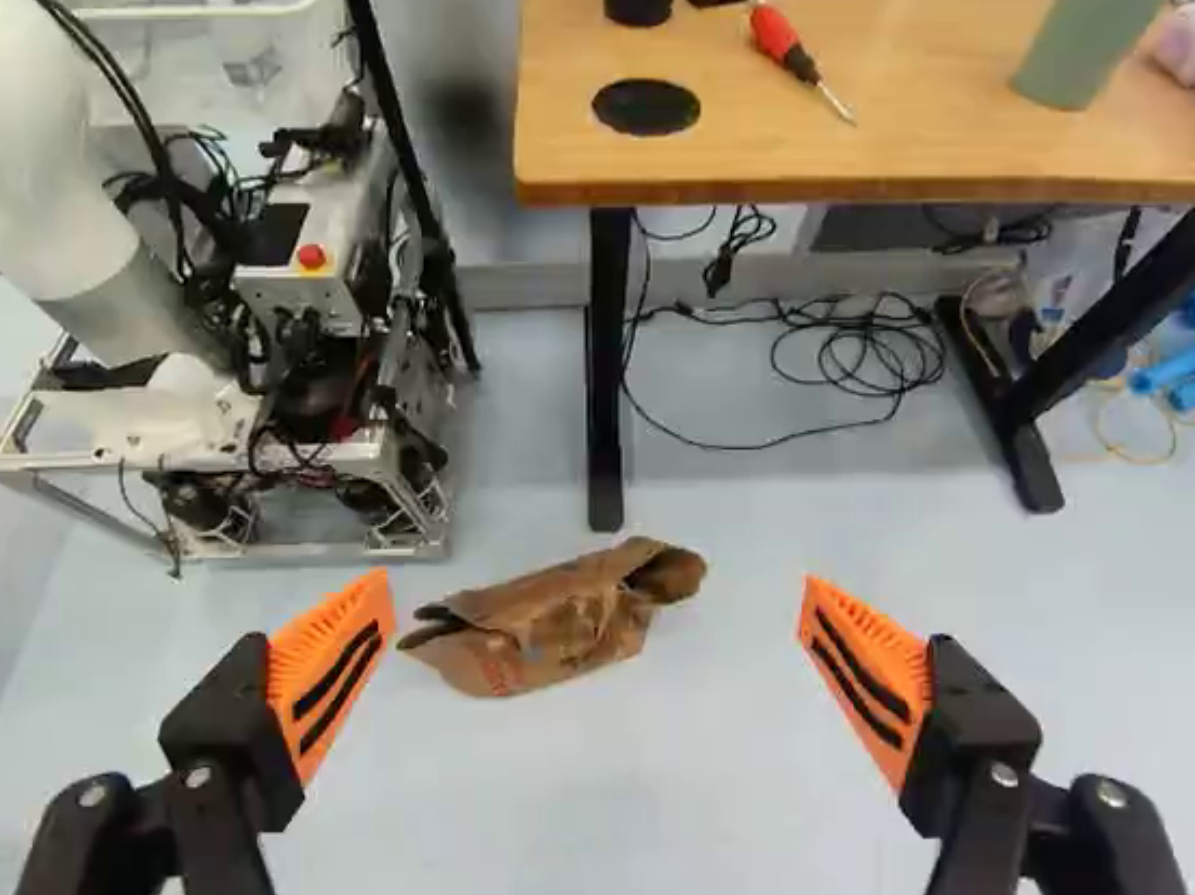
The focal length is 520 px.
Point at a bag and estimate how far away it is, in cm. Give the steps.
Position in the image: (560, 623)
Edges: (426, 663), (702, 577)
Size in pixels = √((702 − 426)² + (663 − 577)²) = 289 px
True size ≈ 37.2 cm
Depth = focal length × true size ÷ size in pixels = 520 × 37.2 ÷ 289 = 66.9 cm
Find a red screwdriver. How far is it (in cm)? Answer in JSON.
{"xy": [776, 37], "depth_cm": 47.7}
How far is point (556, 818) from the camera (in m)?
0.791
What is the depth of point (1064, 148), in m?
0.429
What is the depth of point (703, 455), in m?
1.096
